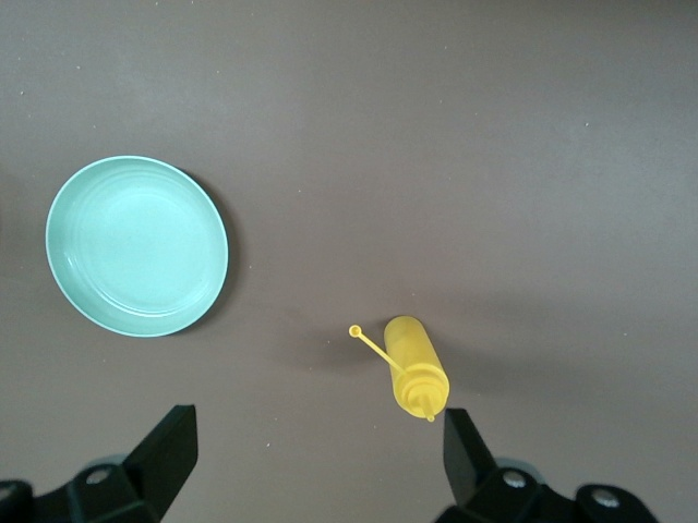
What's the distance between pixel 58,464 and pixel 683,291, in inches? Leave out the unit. 30.9
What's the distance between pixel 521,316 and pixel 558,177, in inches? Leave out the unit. 6.3
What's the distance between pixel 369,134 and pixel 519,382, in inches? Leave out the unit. 13.3
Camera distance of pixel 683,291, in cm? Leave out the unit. 47.6
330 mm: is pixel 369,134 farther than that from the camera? Yes.
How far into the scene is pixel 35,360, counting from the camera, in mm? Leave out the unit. 506
